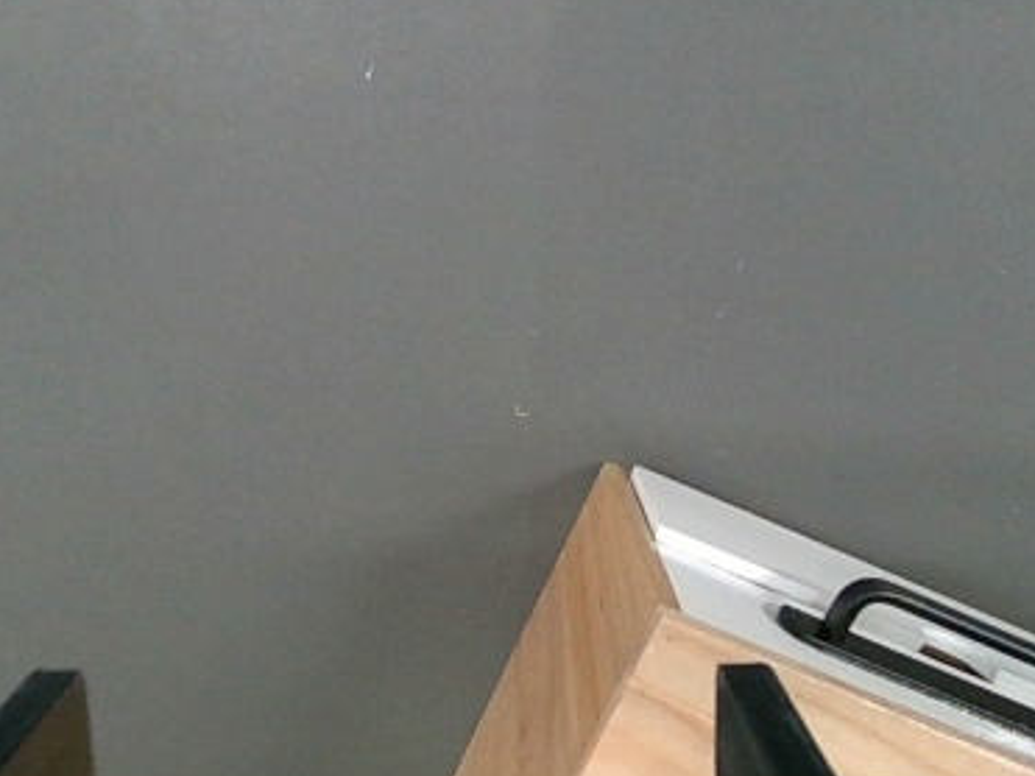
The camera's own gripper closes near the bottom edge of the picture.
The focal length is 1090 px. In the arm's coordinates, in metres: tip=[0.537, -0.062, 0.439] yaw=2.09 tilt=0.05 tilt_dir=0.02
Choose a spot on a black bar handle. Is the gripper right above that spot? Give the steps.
Black bar handle: at (860, 595)
Where the gripper would land: (477, 334)
Error right in the picture: about 0.170 m
Error up in the picture: about -0.097 m
Picture right, in the arm's axes = (cos(yaw), sin(yaw)) = (cos(2.09), sin(2.09)) = (-0.496, 0.868)
Picture up, in the arm's axes = (-sin(yaw), cos(yaw)) = (-0.868, -0.496)
Move = error right * picture right + error up * picture up = 0.170 * (-0.496, 0.868) + (-0.097) * (-0.868, -0.496) = (0.000, 0.196) m
Goal = tip + move = (0.537, -0.062) + (0.000, 0.196) = (0.537, 0.134) m
Distance to move = sqrt(0.000^2 + 0.196^2) = 0.196 m
Lined up (within 0.02 m)? 0.196 >= 0.02, so no
